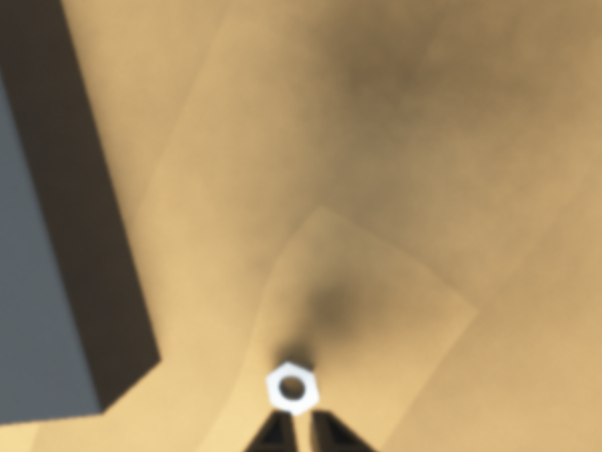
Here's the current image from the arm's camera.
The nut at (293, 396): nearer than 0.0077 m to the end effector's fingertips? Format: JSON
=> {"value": false}
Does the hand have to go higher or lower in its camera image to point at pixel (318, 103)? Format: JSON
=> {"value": "up"}
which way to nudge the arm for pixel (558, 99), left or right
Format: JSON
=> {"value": "right"}
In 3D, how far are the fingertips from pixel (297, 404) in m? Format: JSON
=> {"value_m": 0.014}
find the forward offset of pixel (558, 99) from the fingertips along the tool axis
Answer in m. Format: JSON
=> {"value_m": 0.009}
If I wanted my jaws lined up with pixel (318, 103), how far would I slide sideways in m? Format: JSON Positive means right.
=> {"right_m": 0.005}
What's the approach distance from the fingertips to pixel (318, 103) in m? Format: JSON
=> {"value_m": 0.025}
